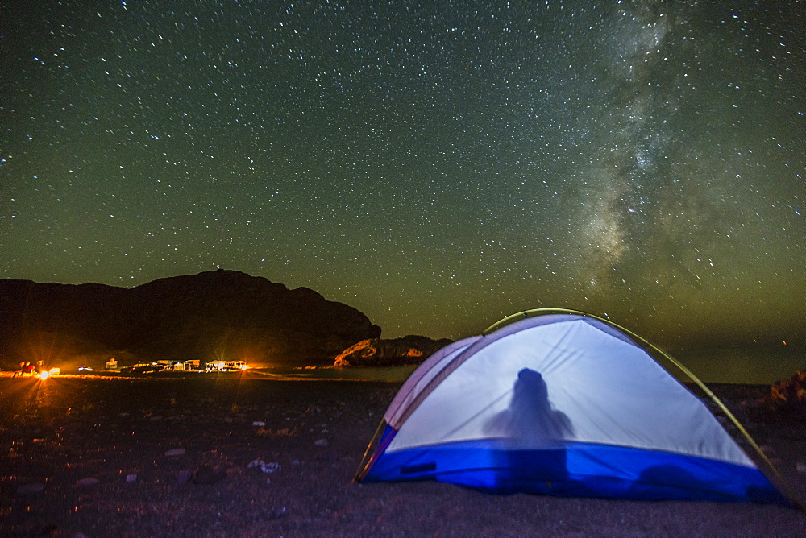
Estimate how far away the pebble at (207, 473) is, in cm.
543.8
